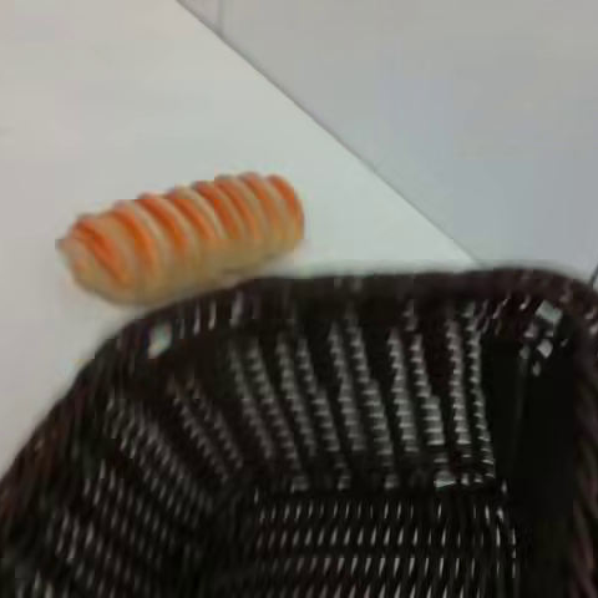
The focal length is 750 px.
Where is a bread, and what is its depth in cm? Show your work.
Location: (181, 236)
Endpoints: (71, 272), (302, 206)
Size in the image = √((302 − 71)² + (272 − 206)²) = 240 px
True size ≈ 14.1 cm
Distance = focal length × true size ÷ size in the image = 750 × 14.1 ÷ 240 = 44.1 cm
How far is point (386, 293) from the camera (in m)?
0.34
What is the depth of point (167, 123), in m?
0.55
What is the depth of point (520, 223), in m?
0.47
